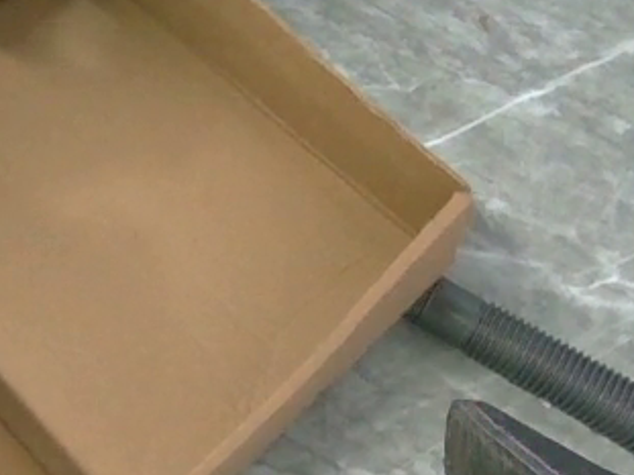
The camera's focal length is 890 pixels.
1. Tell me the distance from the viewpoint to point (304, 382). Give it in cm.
30.2 cm
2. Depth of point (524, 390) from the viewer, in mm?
371 mm
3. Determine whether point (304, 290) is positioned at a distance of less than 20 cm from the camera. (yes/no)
no
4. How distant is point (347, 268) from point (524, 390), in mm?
90 mm
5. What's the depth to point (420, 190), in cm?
35.8 cm
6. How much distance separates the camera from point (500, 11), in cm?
47.8 cm
